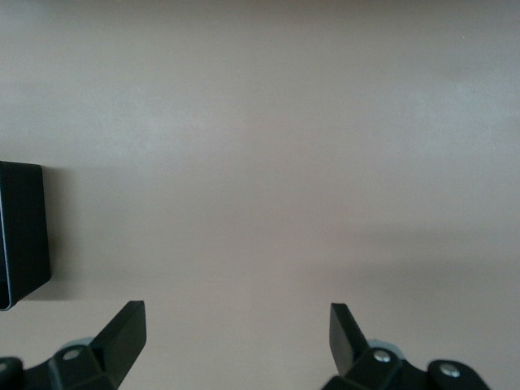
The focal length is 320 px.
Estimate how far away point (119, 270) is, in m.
0.581
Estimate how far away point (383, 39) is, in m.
0.525
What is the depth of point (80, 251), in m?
0.580
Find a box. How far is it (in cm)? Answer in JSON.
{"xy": [20, 231], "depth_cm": 50.5}
